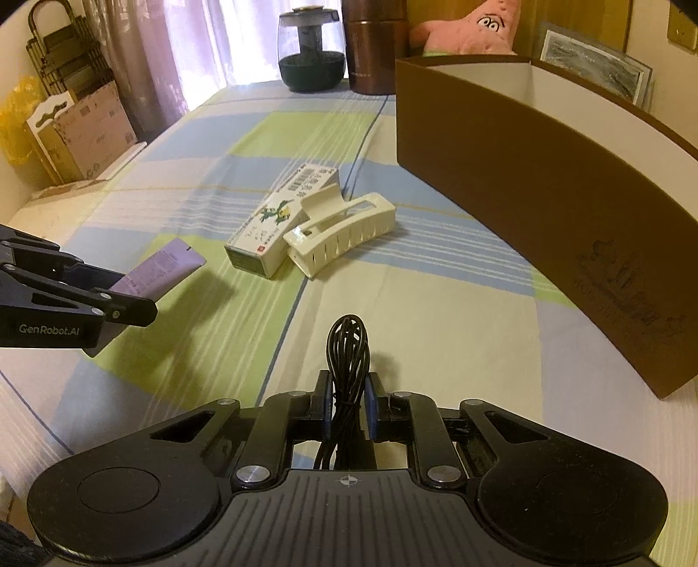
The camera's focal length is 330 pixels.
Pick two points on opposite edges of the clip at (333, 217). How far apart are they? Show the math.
Real span ≈ 5.3 cm
Edges: (317, 190), (351, 248)
Span in the image = √((351 - 317)² + (248 - 190)²) = 67 px
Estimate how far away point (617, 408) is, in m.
0.15
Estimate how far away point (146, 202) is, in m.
0.33
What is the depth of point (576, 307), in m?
0.20
